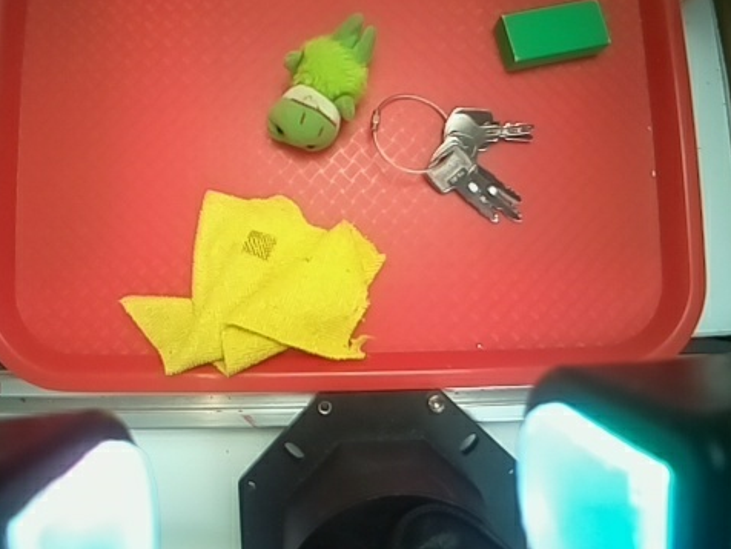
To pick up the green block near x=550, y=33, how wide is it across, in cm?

roughly 3 centimeters

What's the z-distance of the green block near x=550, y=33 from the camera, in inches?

roughly 11 inches

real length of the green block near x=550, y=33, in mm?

roughly 65 millimeters

